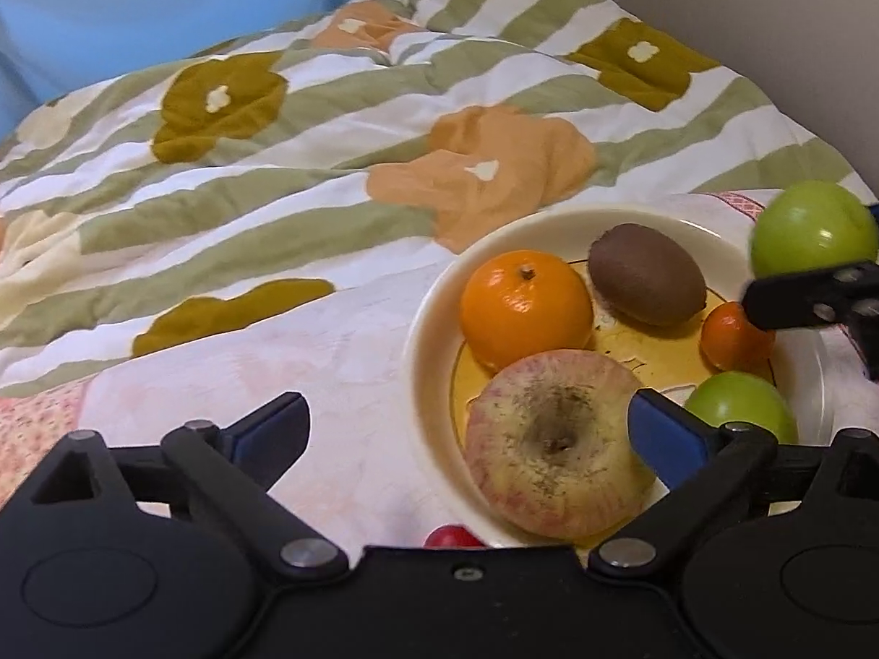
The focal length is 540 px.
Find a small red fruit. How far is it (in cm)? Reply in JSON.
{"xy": [451, 535], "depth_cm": 19.6}
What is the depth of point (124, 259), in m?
0.624
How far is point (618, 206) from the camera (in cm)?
28.9
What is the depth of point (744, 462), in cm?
8.3
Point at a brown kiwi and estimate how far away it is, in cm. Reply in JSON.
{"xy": [644, 274], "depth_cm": 25.5}
